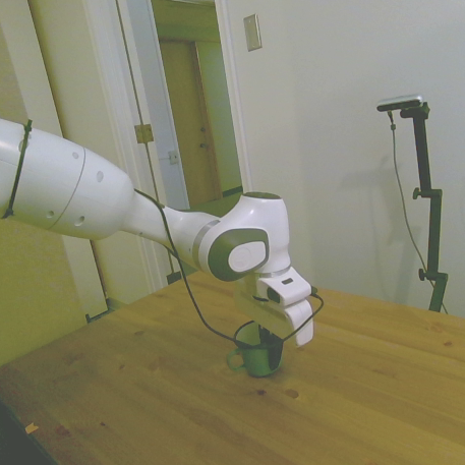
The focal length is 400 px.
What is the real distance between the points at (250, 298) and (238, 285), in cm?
3.9
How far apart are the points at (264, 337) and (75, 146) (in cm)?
48.3
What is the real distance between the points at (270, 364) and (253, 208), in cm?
32.6
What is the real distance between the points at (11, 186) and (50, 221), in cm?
5.6
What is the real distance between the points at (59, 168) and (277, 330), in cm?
44.5
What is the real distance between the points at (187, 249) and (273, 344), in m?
0.25
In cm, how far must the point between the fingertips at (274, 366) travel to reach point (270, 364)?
1.5
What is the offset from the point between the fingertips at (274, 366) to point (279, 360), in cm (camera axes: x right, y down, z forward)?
1.0, -1.5, -0.9
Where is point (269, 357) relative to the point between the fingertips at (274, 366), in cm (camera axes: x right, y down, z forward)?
-1.0, -2.2, -1.3
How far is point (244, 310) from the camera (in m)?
0.79
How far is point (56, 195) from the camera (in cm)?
43.5
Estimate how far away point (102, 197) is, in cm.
46.5
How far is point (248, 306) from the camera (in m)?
0.77
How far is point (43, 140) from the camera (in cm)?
43.4
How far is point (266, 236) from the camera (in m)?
0.64
